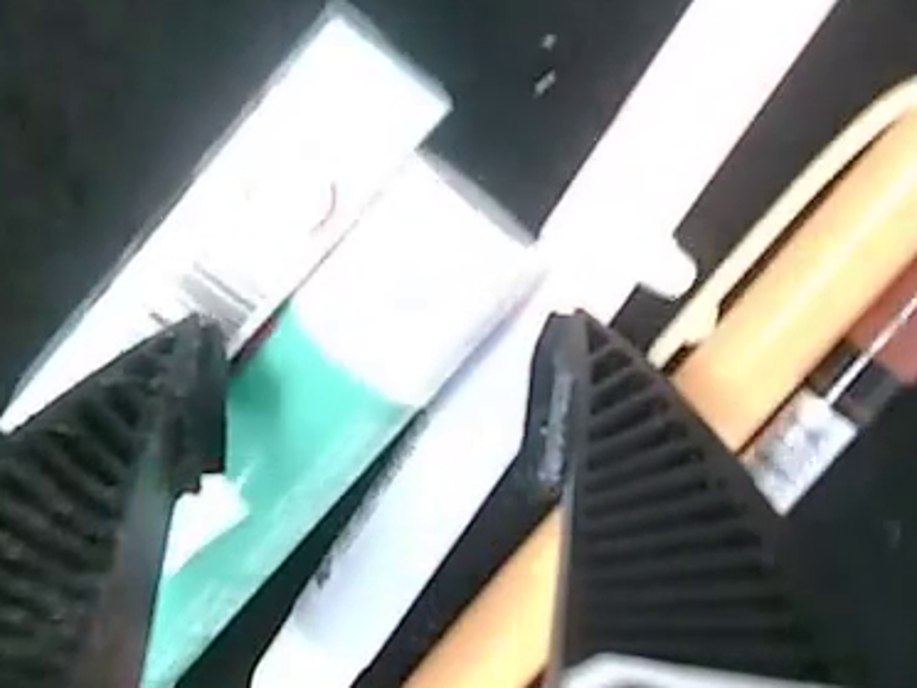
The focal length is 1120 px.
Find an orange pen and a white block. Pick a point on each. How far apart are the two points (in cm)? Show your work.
Orange pen: pixel (864, 208), depth ≈ 12.2 cm
White block: pixel (260, 208), depth ≈ 12.4 cm
Difference across the image ≈ 6.6 cm
Depth difference = 12.4 - 12.2 = 0.2 cm
Total distance = √(difference across the image² + depth difference²) = √(6.6² + 0.2²) = 6.6 cm
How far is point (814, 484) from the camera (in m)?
0.14
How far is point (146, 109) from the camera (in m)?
0.13
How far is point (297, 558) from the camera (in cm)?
14.8
